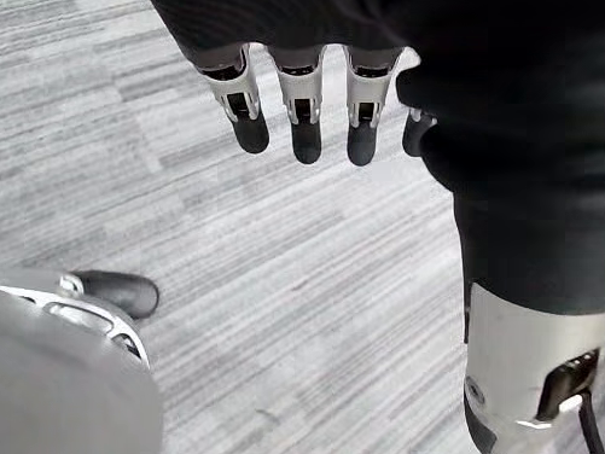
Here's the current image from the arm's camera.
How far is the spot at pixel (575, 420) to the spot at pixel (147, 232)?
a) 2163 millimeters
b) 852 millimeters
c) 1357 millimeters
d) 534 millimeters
b)
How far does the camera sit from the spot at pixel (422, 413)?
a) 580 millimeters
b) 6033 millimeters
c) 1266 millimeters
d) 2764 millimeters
a)
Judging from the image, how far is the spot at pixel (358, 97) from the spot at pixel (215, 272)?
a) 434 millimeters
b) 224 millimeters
a)
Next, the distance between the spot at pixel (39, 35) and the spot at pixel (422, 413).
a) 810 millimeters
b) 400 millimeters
a)
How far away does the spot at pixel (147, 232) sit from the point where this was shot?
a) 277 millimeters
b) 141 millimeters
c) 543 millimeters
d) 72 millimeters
c)
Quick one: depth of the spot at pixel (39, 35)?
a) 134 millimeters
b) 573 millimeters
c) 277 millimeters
b)
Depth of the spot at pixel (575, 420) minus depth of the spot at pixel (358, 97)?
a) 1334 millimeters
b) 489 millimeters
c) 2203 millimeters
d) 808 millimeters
b)
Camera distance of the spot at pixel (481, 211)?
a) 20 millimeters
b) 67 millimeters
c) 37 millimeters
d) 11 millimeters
b)
